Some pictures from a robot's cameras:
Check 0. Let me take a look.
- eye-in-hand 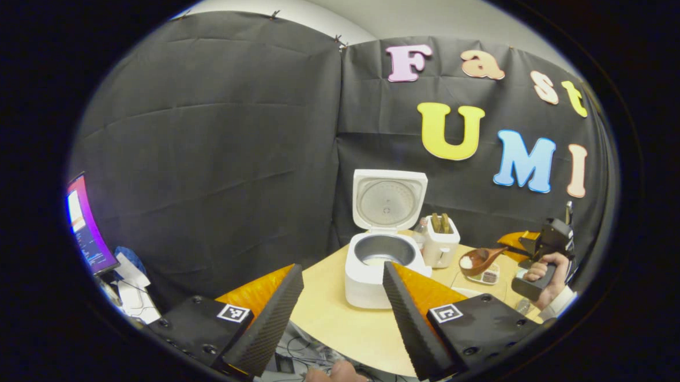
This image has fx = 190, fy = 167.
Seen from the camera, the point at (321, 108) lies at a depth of 1.063 meters.
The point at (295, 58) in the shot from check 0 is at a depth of 0.804 meters.
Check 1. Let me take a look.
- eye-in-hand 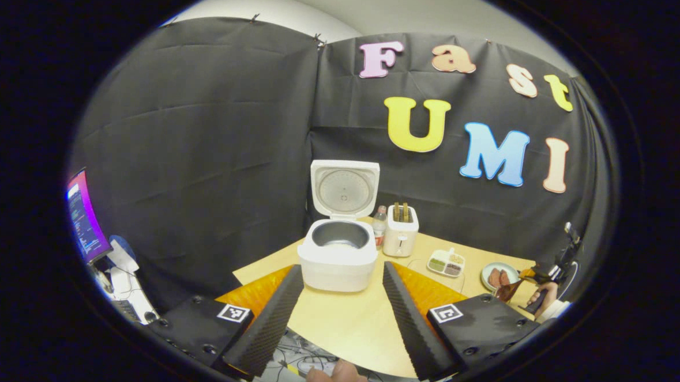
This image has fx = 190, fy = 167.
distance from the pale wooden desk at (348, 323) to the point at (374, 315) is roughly 0.086 meters
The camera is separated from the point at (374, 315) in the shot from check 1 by 0.450 meters.
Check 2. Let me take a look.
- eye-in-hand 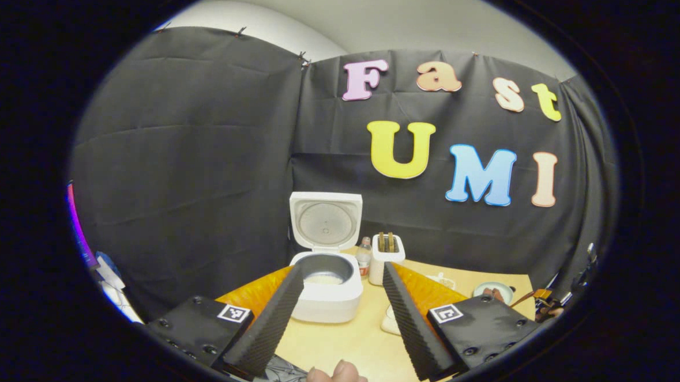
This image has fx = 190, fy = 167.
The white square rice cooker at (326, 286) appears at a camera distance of 0.465 meters.
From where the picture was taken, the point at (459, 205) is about 0.786 meters away.
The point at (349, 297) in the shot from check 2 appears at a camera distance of 0.422 meters.
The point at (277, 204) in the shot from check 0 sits 0.966 meters from the camera.
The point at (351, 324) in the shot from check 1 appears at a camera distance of 0.421 meters.
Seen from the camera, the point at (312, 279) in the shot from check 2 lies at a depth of 0.652 meters.
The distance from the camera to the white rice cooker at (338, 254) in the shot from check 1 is 0.511 meters.
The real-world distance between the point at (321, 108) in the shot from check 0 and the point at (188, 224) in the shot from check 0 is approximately 1.048 meters.
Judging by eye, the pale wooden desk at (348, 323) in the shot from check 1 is 0.423 meters from the camera.
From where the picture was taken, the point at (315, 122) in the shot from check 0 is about 1.052 meters away.
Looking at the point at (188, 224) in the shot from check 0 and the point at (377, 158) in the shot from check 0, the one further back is the point at (377, 158) in the shot from check 0.
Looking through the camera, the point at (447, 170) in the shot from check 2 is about 0.795 meters away.
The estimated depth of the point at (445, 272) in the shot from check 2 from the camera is 0.725 meters.
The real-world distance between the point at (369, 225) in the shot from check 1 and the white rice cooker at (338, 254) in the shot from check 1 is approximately 0.251 meters.
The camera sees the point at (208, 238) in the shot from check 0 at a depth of 0.665 meters.
